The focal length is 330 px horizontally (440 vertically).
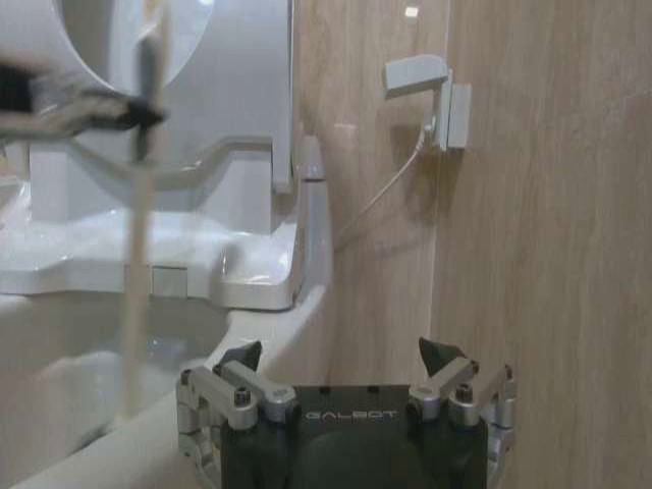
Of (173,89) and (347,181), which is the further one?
(347,181)

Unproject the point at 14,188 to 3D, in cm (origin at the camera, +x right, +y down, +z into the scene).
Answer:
(-45.0, -6.9, 47.1)

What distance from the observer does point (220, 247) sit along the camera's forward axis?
41.9 cm

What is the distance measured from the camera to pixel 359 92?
730 mm

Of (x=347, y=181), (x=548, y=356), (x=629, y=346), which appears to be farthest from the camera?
(x=347, y=181)

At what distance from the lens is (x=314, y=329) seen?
404 millimetres

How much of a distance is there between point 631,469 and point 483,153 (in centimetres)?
37.5

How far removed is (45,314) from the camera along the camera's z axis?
0.42 m

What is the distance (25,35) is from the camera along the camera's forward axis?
39.1 centimetres

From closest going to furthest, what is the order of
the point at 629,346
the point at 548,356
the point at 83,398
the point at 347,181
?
the point at 629,346
the point at 548,356
the point at 83,398
the point at 347,181

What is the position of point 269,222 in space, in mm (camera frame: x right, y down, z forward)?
(-74, -29, 422)

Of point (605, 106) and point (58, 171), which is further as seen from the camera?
point (58, 171)

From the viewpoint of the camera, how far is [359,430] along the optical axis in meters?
0.12

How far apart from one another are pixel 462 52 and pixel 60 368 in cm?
78.4

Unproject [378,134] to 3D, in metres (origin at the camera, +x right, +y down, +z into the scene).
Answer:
(0.117, -0.200, 0.740)

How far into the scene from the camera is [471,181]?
1.896ft

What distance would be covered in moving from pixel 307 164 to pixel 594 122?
37.5cm

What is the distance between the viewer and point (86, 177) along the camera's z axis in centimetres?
43.8

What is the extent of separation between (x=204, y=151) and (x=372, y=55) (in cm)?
46.2

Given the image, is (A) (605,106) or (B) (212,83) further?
(B) (212,83)

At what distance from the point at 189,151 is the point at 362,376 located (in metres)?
0.58

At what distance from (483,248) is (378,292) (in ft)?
1.00

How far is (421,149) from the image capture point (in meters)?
0.66
